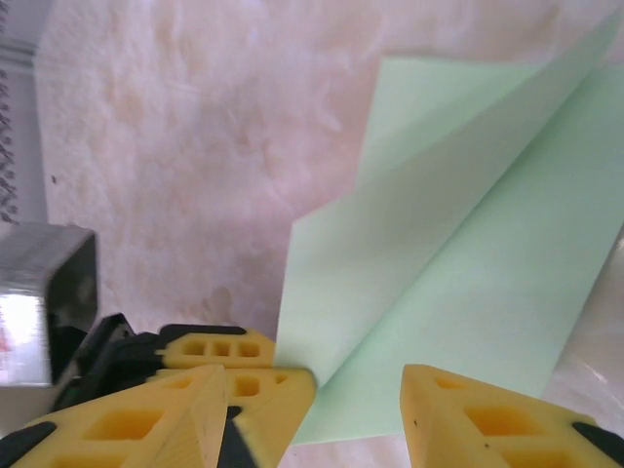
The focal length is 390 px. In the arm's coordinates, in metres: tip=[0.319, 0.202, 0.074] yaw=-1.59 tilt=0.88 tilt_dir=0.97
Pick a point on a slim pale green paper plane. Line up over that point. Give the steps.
Slim pale green paper plane: at (478, 292)
Going straight down, the gripper lands at: (441, 333)
Gap right in the picture ≈ 0.013 m
Gap up in the picture ≈ 0.016 m
Picture right, in the arm's axes = (cos(yaw), sin(yaw)) = (cos(-1.59), sin(-1.59)) = (-0.019, -1.000)
Picture up, in the arm's axes = (-sin(yaw), cos(yaw)) = (1.000, -0.019)
Move = gap right * picture right + gap up * picture up = 0.013 * (-0.019, -1.000) + 0.016 * (1.000, -0.019) = (0.016, -0.013) m
Target = tip + move = (0.319, 0.202) + (0.016, -0.013) = (0.335, 0.189) m
Length of the move = sqrt(0.016^2 + (-0.013)^2) = 0.021 m
Lined up to begin with (within 0.02 m)? 0.021 >= 0.02, so no
